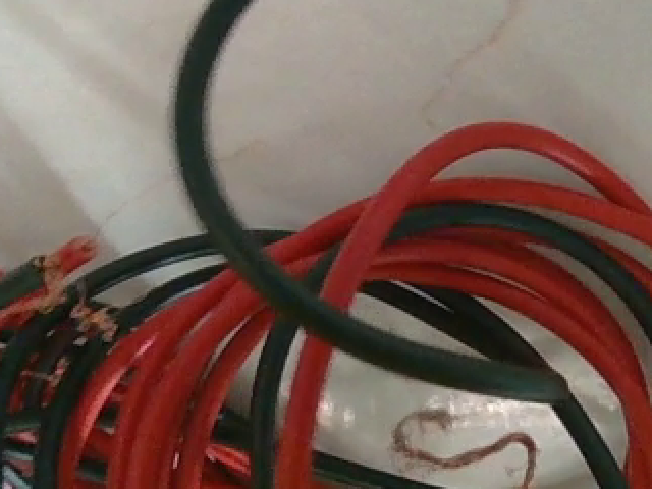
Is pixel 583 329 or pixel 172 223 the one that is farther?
pixel 172 223

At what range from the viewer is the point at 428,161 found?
0.101 meters

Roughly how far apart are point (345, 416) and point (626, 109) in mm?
65

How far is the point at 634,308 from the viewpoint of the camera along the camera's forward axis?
4.22 inches

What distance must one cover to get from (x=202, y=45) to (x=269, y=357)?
0.047m

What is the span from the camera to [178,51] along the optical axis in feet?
0.402

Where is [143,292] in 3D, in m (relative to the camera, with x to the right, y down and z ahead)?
(-0.031, 0.008, 0.136)

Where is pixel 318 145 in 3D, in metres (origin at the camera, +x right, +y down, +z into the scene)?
(-0.001, -0.015, 0.120)

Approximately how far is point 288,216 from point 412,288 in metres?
0.023

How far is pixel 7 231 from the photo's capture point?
14.5 cm

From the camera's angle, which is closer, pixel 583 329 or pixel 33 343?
pixel 583 329

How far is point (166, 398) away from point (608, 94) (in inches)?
2.94

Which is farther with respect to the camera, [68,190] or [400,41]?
[68,190]

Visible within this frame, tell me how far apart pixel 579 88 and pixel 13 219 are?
0.323 feet

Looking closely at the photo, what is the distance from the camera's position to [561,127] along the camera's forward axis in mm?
107

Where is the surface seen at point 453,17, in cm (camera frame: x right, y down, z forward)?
(1.7, -3.0, 10.8)

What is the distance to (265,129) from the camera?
0.122 metres

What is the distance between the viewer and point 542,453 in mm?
122

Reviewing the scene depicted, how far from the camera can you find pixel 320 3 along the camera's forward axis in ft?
0.371

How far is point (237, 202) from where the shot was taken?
12.7 centimetres

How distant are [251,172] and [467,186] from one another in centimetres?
3.5
